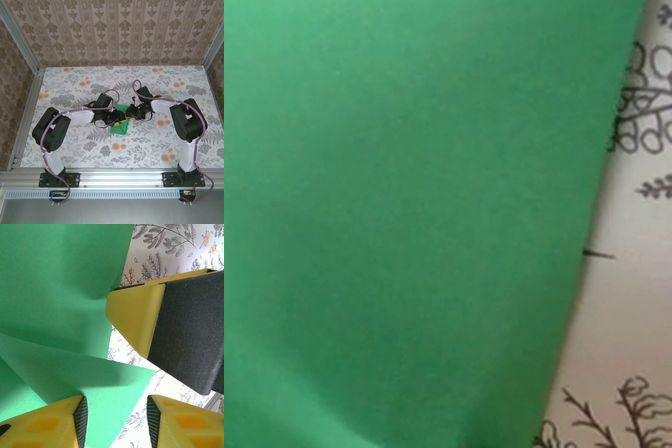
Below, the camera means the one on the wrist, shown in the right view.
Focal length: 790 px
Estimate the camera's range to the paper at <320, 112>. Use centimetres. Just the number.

8.7

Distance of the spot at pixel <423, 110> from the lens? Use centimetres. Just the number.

7.9

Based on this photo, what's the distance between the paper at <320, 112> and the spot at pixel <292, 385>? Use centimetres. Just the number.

3.9

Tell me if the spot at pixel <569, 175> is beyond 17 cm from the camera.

no

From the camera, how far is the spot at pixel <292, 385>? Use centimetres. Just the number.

10.5

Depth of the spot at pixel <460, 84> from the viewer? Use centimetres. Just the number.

7.6

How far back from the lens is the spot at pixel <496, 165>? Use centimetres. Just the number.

7.7

